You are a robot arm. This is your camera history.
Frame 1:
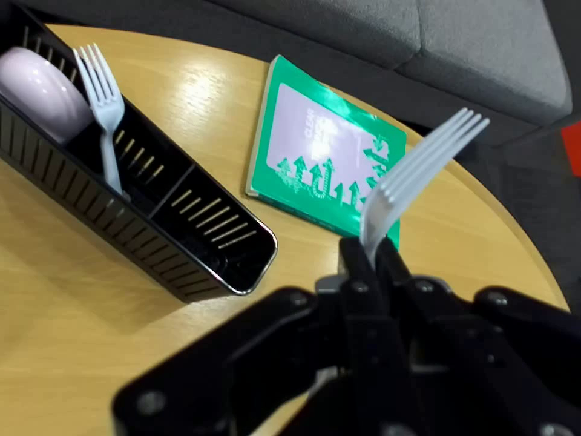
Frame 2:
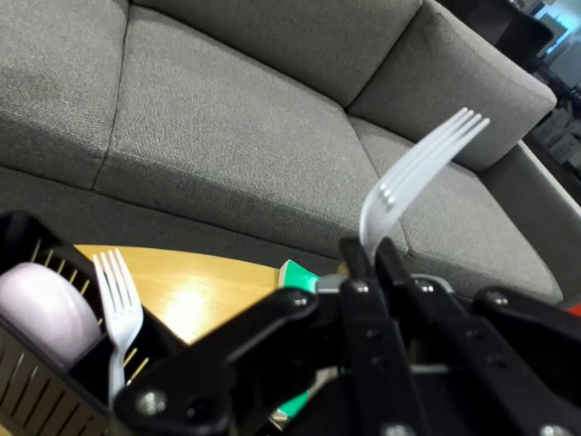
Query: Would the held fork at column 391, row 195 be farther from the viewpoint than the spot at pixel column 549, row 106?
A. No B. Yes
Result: A
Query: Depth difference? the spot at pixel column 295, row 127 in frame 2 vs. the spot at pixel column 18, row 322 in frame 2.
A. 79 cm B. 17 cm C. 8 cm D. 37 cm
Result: A
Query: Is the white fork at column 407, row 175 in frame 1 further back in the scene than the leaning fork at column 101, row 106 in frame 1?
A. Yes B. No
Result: B
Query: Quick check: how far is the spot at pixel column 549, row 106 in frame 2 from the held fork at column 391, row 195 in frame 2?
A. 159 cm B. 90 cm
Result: A
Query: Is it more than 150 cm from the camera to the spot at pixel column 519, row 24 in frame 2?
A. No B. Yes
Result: B
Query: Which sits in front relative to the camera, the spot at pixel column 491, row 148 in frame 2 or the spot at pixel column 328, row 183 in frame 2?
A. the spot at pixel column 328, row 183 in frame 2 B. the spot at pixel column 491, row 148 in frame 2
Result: A
